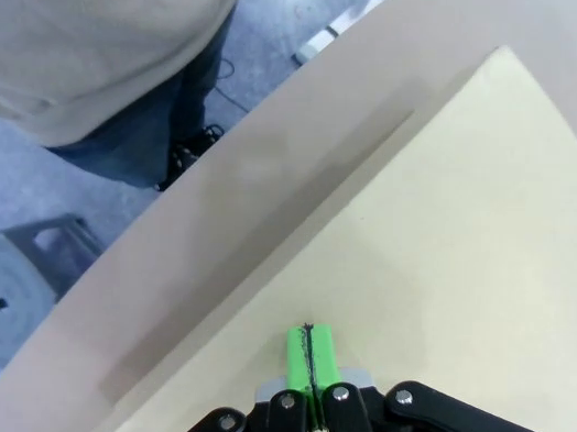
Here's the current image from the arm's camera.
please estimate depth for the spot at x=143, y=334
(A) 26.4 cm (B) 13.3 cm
(A)
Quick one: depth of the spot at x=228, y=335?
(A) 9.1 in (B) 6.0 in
(B)
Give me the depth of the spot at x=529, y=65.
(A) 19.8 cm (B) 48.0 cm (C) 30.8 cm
(C)
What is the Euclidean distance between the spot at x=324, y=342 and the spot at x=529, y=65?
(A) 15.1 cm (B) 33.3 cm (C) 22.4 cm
(B)
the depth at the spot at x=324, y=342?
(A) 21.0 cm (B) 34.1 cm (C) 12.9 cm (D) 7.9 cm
(C)
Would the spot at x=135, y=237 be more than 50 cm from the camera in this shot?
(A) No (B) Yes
(A)
